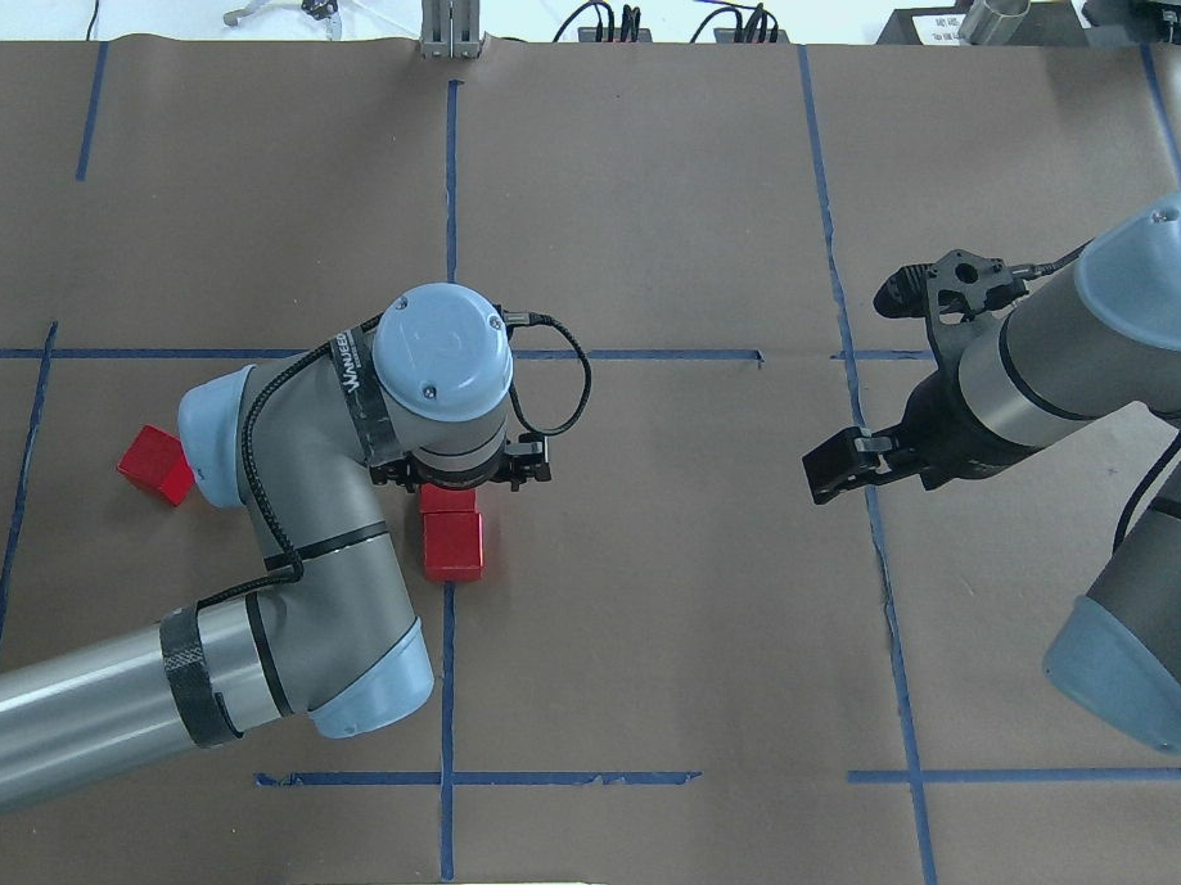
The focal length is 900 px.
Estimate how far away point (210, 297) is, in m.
0.924
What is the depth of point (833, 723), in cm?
77.6
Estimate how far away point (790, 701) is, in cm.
78.3
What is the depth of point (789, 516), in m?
0.843
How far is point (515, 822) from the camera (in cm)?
74.0
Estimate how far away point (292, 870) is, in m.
0.731
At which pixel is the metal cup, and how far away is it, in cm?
(986, 22), 107.7 cm
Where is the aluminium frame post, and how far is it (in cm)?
(450, 28), 99.3 cm
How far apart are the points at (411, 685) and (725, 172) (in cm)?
71.5
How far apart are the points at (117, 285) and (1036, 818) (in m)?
0.979
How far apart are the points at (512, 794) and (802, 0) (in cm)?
108.8
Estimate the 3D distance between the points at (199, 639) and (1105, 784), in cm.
75.5
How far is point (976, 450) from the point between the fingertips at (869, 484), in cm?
15.7
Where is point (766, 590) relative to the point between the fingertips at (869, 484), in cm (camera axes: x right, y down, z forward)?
-3.9, 9.9, 12.4
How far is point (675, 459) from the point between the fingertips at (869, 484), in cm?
20.1
